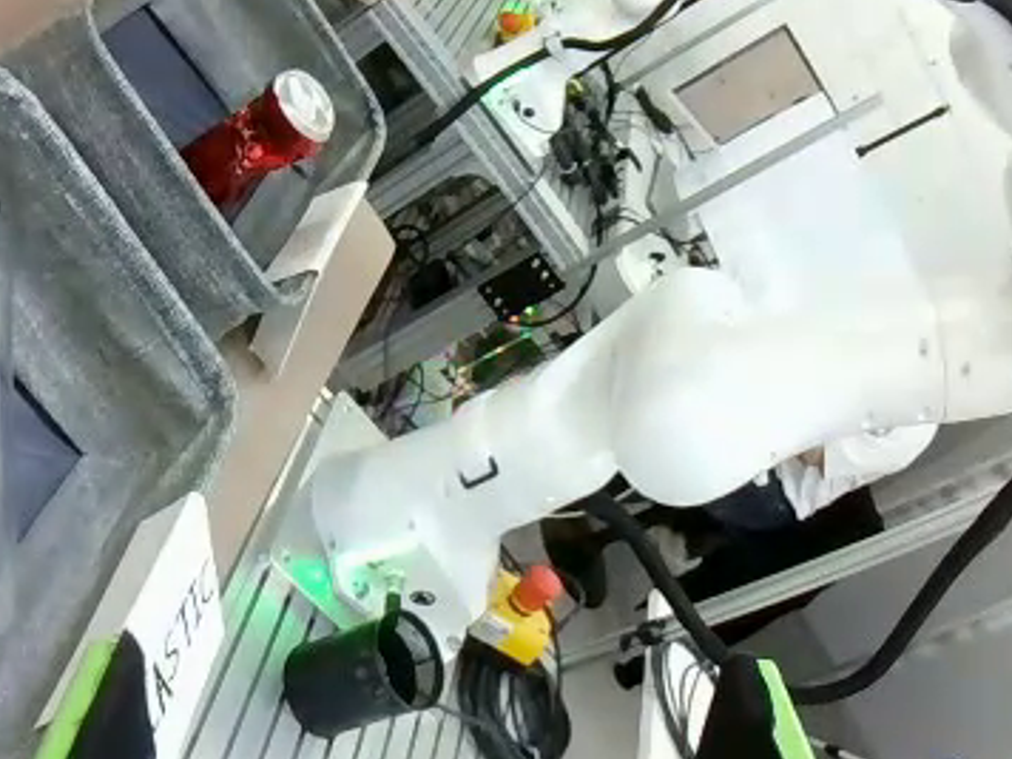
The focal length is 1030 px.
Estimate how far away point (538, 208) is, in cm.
182.4
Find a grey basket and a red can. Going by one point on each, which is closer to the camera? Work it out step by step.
Grey basket: pixel (112, 351), depth ≈ 52.6 cm
Red can: pixel (282, 129), depth ≈ 62.0 cm
Comparison: 52.6 < 62.0
Answer: grey basket
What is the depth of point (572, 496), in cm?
84.1
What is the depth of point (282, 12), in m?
0.758
